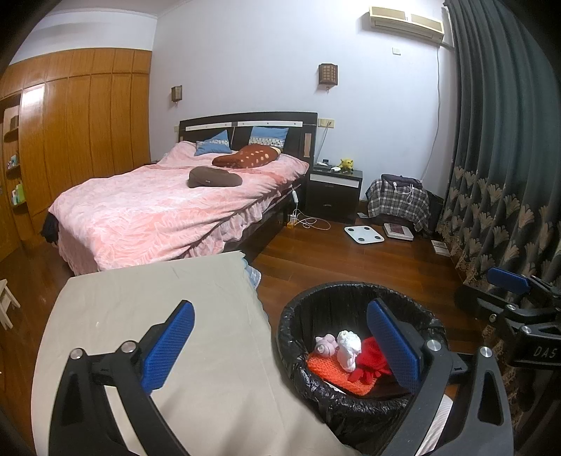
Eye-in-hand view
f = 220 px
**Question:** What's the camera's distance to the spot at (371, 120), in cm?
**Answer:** 177 cm

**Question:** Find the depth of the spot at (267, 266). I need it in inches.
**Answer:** 54 in

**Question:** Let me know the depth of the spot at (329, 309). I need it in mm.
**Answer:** 468 mm

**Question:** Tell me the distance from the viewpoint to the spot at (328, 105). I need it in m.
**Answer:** 1.86 m

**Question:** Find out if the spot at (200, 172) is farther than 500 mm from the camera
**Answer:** yes

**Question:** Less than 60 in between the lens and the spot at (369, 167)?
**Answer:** no

